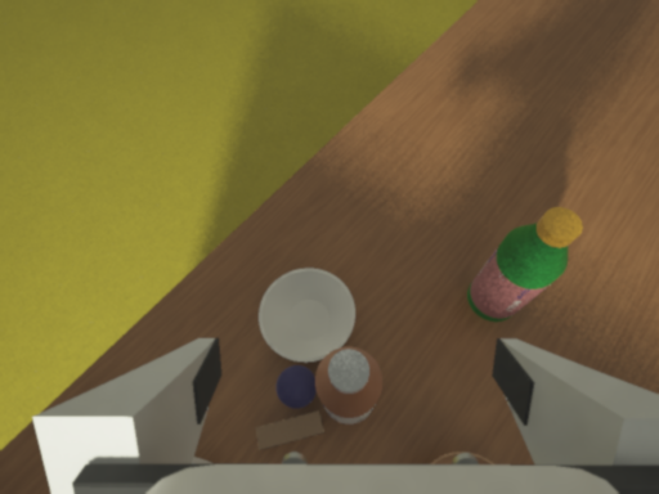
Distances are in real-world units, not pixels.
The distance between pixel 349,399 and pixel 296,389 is 109mm.
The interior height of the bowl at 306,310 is 27mm.
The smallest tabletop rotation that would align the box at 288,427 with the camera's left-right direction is 14°.
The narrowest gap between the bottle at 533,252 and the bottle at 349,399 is 146mm.
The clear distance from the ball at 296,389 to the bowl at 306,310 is 4mm.
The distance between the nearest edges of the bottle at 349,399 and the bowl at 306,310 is 14mm.
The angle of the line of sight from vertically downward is 26°.
